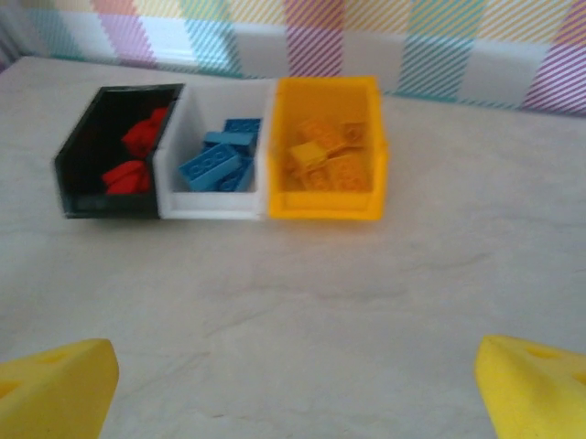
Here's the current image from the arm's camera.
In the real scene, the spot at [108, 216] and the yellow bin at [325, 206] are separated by 24.8cm, point to point.
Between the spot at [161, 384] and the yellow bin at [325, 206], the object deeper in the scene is the yellow bin at [325, 206].
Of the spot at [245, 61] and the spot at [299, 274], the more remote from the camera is the spot at [245, 61].
